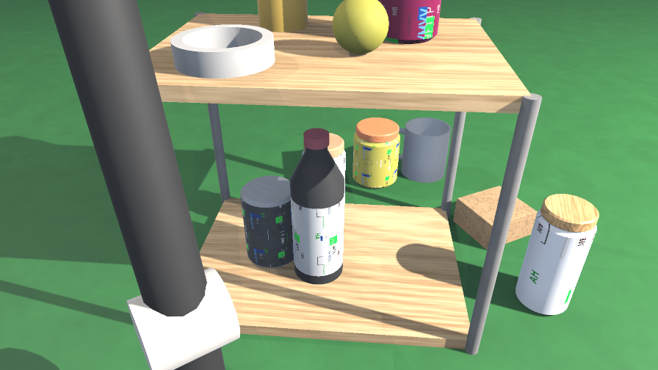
From the camera's viewpoint, the farther of the can seen at <268, 221> and the box seen at <482, 213> is the box.
Between the spot at pixel <361, 80> and the bottle seen at <317, 211>, the nearer to the camera turns out to be the spot at pixel <361, 80>.
Subtracting the depth of the spot at pixel <148, 210> from that of the jar seen at <556, 252> gives 24 centimetres.
The spot at pixel <322, 48> sits 51 centimetres from the camera.
